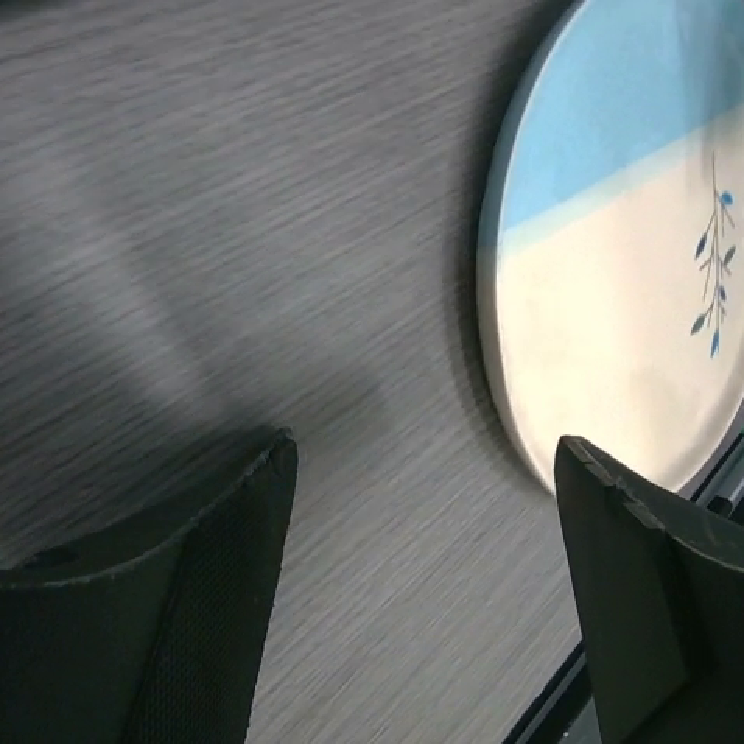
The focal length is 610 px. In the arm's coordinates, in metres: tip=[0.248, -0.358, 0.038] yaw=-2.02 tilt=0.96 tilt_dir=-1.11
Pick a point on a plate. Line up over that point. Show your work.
Plate: pixel (634, 203)
Spot straight below the gripper: (369, 428)
Gap right in the picture ≈ 0.114 m
Gap up in the picture ≈ 0.067 m
Picture right, in the arm's axes = (cos(yaw), sin(yaw)) = (cos(-2.02), sin(-2.02)) = (-0.434, -0.901)
Picture up, in the arm's axes = (-sin(yaw), cos(yaw)) = (0.901, -0.434)
Move = gap right × picture right + gap up × picture up = 0.114 × (-0.434, -0.901) + 0.067 × (0.901, -0.434) = (0.011, -0.132) m
Goal = tip + move = (0.248, -0.358) + (0.011, -0.132) = (0.259, -0.490) m
Length of the move = √(0.011² + (-0.132)²) = 0.132 m
Already lined up (within 0.02 m)? 0.132 ≥ 0.02, so no
